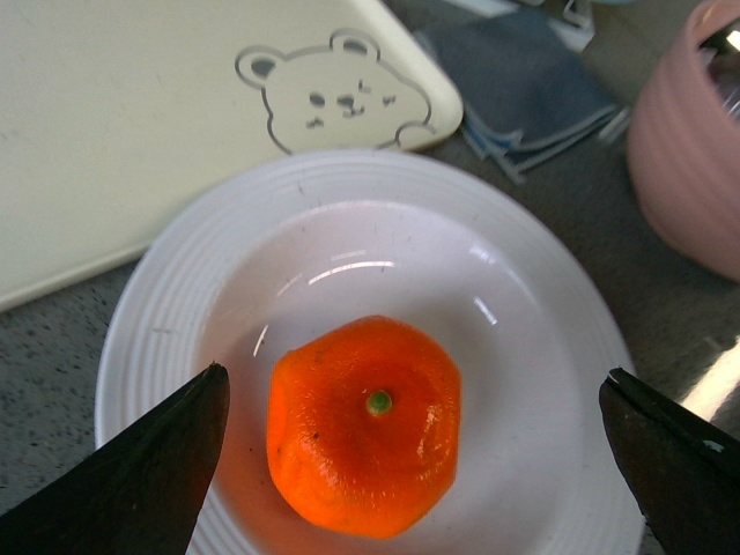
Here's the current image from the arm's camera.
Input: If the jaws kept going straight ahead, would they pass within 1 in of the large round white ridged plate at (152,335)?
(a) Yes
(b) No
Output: (b)
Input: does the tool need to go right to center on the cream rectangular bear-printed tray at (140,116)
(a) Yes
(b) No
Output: (b)
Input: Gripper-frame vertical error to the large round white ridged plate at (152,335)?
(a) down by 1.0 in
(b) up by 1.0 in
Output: (a)
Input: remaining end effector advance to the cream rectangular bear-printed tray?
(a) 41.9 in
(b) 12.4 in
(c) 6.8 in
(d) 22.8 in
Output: (c)
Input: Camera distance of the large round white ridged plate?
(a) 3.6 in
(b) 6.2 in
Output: (b)
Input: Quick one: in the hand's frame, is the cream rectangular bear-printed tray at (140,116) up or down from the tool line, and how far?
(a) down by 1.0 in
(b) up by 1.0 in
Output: (b)
